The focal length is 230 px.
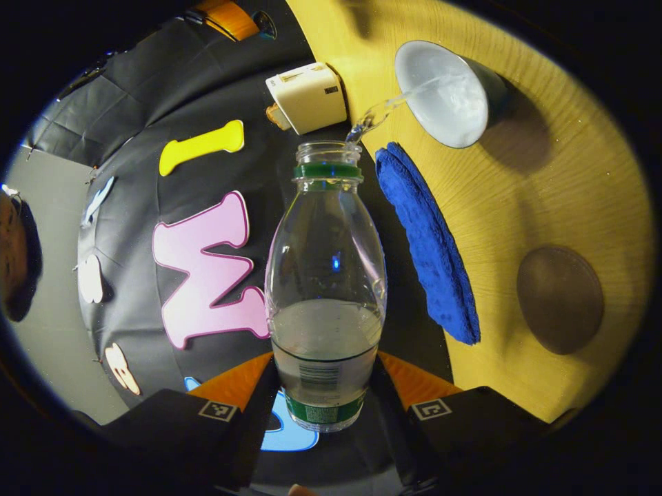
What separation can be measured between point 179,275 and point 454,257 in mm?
534

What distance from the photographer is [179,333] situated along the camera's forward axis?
1.268 feet

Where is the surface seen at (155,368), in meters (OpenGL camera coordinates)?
(-0.493, -0.392, -0.383)

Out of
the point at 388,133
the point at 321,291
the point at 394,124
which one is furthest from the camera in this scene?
the point at 388,133

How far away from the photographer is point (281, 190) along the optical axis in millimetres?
459

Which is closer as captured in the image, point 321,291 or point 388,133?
point 321,291

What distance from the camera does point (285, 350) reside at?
93 millimetres

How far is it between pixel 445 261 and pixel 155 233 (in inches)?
25.40

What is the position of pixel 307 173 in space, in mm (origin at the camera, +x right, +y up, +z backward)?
(-10, 37, -90)

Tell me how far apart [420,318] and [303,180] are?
409 mm

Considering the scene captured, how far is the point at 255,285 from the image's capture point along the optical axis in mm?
403

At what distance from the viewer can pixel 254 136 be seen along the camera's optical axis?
1.605 ft

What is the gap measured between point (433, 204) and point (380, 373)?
22.4 centimetres

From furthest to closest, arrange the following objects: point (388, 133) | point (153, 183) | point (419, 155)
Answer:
point (153, 183) → point (388, 133) → point (419, 155)

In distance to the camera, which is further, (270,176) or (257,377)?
(270,176)

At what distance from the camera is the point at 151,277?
43.4cm

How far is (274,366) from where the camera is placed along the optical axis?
4.74 inches

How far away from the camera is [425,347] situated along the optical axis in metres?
0.383

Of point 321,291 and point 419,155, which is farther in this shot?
point 419,155

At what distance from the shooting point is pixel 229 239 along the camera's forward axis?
42.6 cm

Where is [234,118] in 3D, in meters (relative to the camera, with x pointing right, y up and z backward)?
(-0.278, 0.437, -0.500)

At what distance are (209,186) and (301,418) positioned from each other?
0.550m

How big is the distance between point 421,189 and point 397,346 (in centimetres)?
32.5
